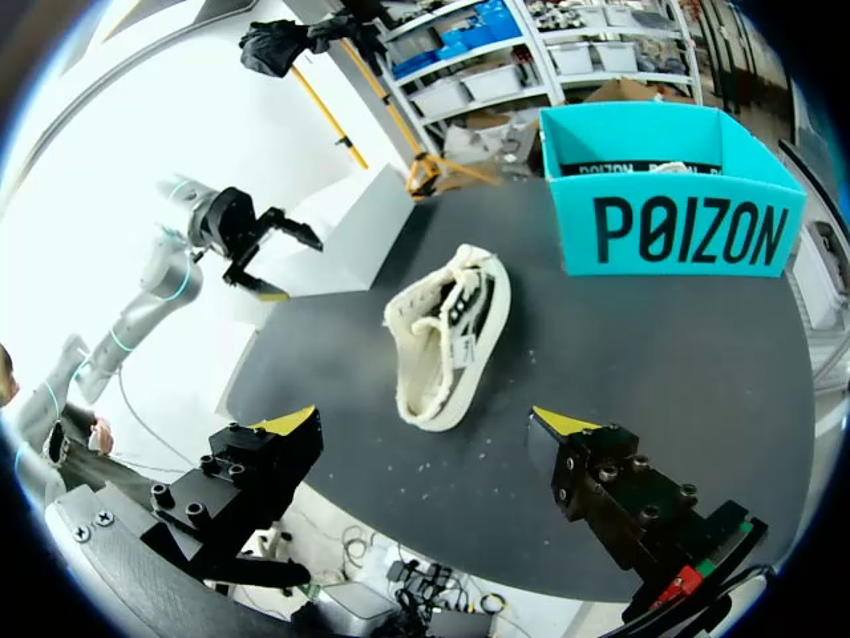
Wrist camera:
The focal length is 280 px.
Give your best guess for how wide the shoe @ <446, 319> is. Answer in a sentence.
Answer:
My estimate is 0.139 m.
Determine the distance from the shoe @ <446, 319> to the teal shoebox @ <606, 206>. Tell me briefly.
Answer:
Estimated: 0.219 m.
